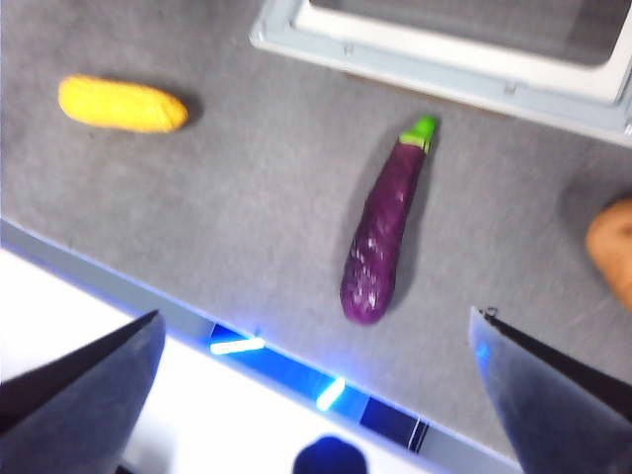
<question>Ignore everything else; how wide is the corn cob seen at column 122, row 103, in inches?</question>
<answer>about 1.6 inches</answer>
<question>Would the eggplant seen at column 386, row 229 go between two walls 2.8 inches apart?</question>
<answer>yep</answer>
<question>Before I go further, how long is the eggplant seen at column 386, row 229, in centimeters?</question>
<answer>about 15.6 centimeters</answer>
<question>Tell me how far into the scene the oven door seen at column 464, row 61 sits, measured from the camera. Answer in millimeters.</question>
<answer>about 315 millimeters</answer>
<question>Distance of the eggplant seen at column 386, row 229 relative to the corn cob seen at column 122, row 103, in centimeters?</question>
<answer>about 26.0 centimeters</answer>
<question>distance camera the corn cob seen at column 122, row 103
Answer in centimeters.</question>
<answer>about 39.6 centimeters</answer>
